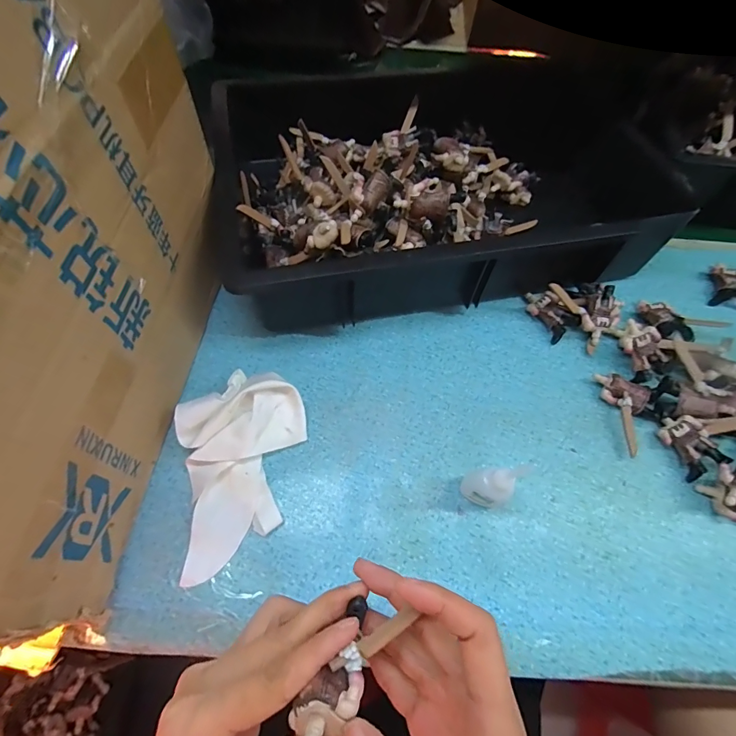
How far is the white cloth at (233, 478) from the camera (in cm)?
32.8
